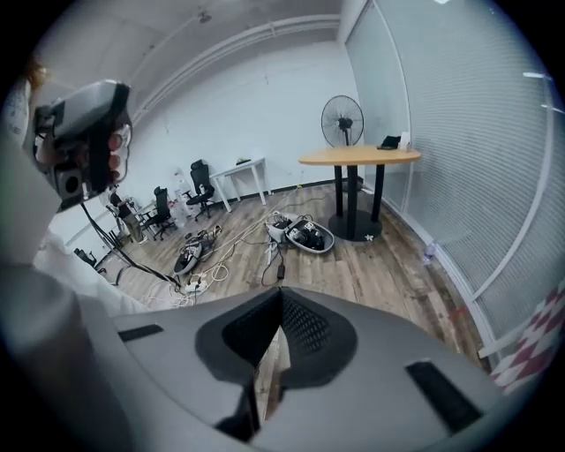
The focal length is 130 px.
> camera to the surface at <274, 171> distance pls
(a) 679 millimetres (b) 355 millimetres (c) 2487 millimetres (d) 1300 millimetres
(c)
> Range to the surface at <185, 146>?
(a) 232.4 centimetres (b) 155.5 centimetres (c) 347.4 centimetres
(a)
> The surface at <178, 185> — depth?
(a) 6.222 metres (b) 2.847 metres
(b)
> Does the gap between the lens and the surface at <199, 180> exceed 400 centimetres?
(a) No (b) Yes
(a)
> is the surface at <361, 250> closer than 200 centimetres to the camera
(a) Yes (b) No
(a)
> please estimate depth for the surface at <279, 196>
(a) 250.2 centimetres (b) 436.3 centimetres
(a)
